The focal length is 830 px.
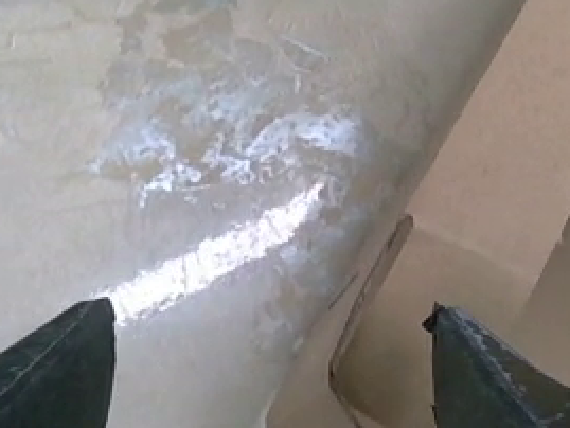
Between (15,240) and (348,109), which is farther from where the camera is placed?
(348,109)

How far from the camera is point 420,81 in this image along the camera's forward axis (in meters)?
0.33

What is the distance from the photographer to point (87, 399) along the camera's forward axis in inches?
5.19

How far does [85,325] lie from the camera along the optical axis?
0.13m

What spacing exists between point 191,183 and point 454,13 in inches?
5.28

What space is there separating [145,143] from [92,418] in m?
0.18

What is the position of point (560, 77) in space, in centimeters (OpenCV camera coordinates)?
(6.1, -3.0, 18.0)

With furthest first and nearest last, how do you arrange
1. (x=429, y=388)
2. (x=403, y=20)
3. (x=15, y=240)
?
(x=403, y=20) > (x=15, y=240) > (x=429, y=388)

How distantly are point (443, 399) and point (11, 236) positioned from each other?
188mm

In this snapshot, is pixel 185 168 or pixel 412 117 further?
pixel 412 117

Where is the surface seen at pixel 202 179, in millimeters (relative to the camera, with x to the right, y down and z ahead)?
(-30, -13, 300)

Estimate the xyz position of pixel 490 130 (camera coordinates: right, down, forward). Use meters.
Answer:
(0.044, -0.018, 0.176)

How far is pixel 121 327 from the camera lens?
0.920ft

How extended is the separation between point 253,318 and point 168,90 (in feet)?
0.29

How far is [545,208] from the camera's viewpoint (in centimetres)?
17.0

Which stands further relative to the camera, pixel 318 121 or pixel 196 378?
pixel 318 121

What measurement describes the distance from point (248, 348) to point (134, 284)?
0.147ft

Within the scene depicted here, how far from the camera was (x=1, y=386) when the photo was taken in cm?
10.4

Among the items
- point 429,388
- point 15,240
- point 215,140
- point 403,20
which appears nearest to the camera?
point 429,388

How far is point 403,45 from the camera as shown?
0.33 meters

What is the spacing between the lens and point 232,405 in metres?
0.28

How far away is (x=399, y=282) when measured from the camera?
0.559ft

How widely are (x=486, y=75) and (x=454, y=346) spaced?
0.08 m
